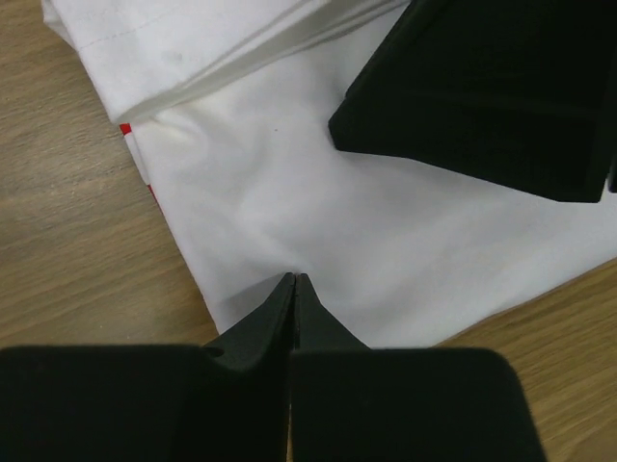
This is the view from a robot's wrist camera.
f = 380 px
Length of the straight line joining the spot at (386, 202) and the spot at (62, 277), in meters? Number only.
0.124
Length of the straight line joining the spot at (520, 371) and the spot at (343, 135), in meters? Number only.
0.150
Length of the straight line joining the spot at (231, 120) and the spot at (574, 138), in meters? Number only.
0.098
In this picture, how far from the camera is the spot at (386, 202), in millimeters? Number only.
147
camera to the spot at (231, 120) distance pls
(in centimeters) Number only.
12.7
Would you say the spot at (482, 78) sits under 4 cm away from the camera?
no
